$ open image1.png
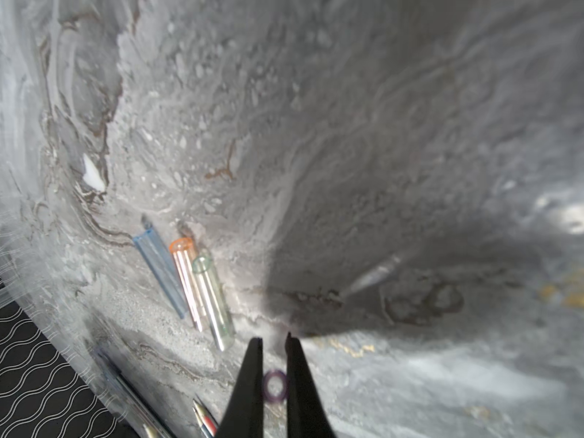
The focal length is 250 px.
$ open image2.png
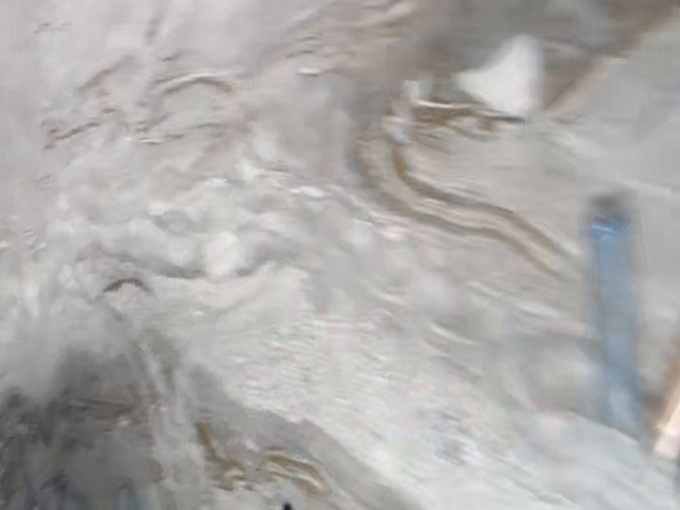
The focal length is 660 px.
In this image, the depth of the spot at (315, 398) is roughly 25.0 centimeters.
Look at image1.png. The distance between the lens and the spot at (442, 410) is 8.3 centimeters.
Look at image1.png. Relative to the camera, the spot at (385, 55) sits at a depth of 4.9 centimeters.
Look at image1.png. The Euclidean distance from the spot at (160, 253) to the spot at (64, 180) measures 8.7 centimeters.
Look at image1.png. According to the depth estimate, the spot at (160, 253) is 12.7 centimeters from the camera.
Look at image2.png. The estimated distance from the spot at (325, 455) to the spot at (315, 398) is 2.0 centimeters.
